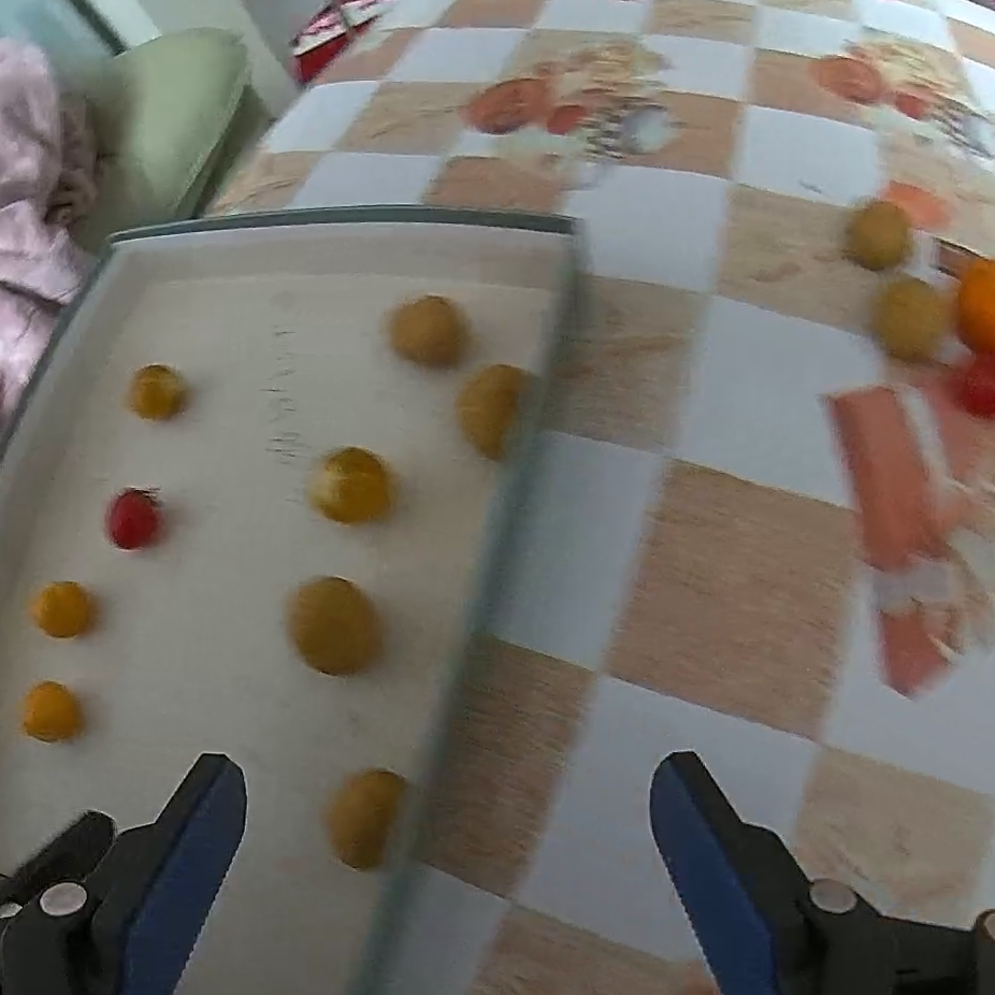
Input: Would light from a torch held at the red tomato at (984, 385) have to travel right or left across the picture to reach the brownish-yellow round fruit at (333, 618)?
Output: left
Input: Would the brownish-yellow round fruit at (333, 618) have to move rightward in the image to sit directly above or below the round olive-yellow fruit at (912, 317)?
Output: yes
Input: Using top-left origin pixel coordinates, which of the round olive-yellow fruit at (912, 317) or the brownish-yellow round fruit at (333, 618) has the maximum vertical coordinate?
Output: the brownish-yellow round fruit
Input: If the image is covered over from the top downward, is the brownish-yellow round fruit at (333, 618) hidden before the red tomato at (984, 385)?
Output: no
